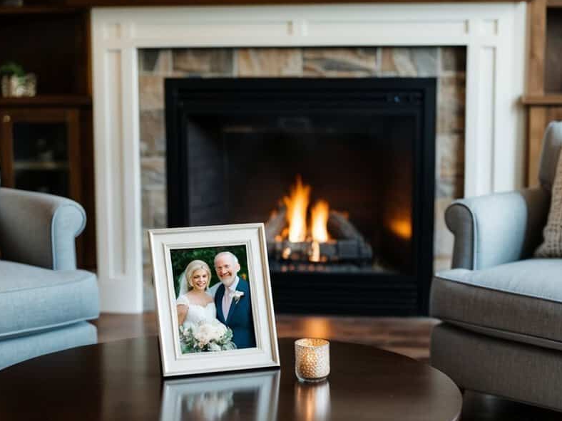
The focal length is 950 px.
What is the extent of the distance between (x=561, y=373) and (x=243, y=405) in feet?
3.41

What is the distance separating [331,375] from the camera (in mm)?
2119

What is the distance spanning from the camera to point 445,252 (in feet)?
13.2

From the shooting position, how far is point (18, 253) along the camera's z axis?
3.09m

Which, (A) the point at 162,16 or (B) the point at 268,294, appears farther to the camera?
(A) the point at 162,16

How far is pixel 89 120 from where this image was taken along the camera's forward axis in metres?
4.24

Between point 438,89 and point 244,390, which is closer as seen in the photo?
point 244,390

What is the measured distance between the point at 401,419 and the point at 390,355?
0.44m

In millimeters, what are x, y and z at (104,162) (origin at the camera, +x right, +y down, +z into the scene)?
(-760, -206, 4087)

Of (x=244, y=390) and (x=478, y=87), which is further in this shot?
(x=478, y=87)

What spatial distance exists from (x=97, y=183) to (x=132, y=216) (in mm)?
209

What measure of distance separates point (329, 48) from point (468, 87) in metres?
0.60

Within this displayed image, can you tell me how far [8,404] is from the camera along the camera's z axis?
193 cm

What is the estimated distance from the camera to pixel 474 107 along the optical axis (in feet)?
12.9

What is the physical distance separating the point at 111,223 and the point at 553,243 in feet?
6.42

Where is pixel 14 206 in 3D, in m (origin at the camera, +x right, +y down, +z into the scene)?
(-0.87, -0.01, 3.12)

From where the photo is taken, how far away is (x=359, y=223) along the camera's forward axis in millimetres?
4335

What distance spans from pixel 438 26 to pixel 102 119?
1471 millimetres

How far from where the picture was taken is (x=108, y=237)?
4129 millimetres

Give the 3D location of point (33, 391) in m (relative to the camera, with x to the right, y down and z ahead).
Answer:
(-0.52, 0.38, 2.01)

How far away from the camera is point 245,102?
4.02 metres
